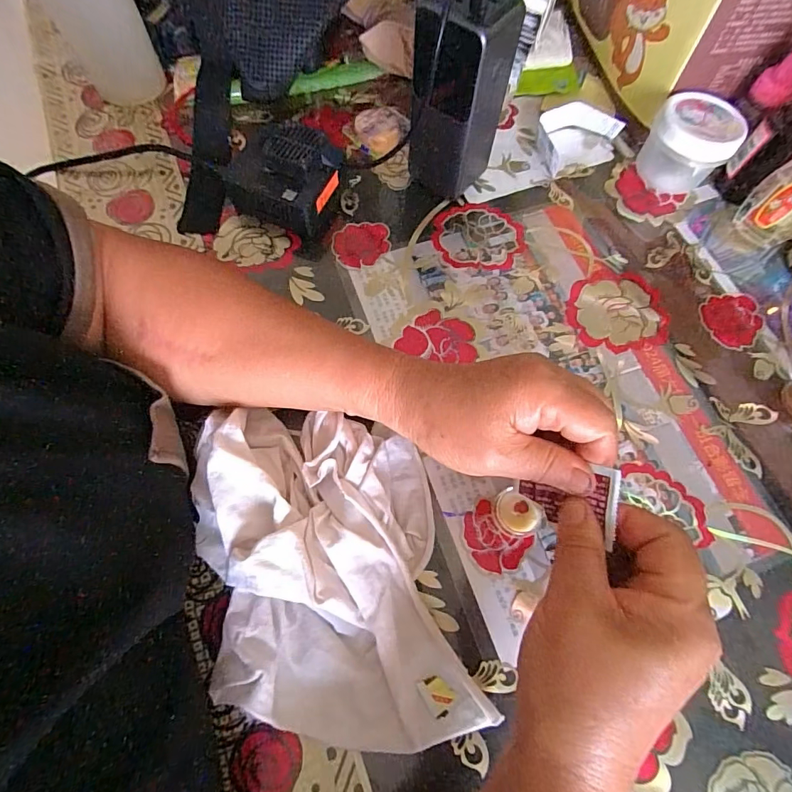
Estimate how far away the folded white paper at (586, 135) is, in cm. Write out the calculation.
Opposite edges: (538, 126), (624, 126)
Real span ≈ 7.8 cm
Span in pixels = 624 − 538 = 86 px
Focal length ≈ 430 px
Distance from the camera = focal length × real span ÷ span in pixels = 430 × 7.8 ÷ 86 = 39.0 cm
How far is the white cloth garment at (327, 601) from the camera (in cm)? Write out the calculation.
Opposite edges: (340, 414), (340, 748)
Real span ≈ 19.0 cm
Span in pixels = 748 − 414 = 334 px
Distance from the camera = focal length × real span ÷ span in pixels = 430 × 19.0 ÷ 334 = 24.5 cm
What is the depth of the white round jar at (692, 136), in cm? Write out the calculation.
Opposite edges: (720, 98), (652, 190)
Real span ≈ 9.8 cm
Span in pixels = √((720 − 652)² + (190 − 98)²) = 114 px
Distance from the camera = focal length × real span ÷ span in pixels = 430 × 9.8 ÷ 114 = 37.0 cm
